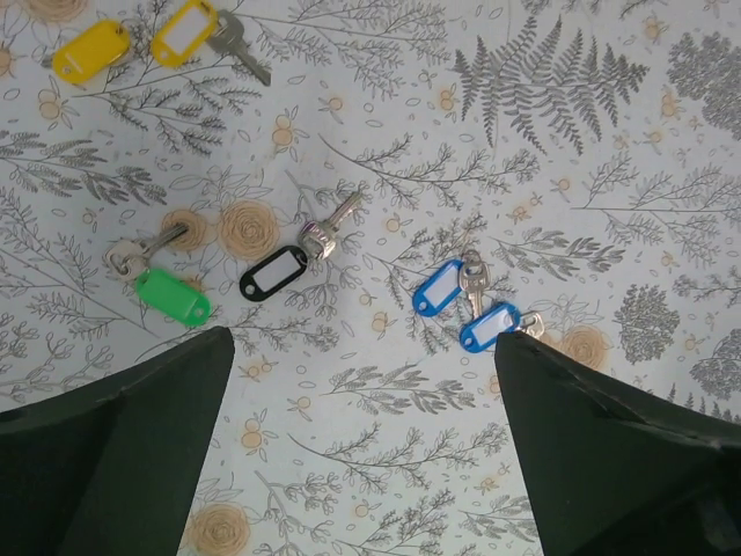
> The small dark oval clip is the destination. Which way should the green tag be pushed: left or right?
right
> In the direction the gripper is pointing, would moving 4 cm leave the fingertips short of the green tag? Reply YES or NO.
YES
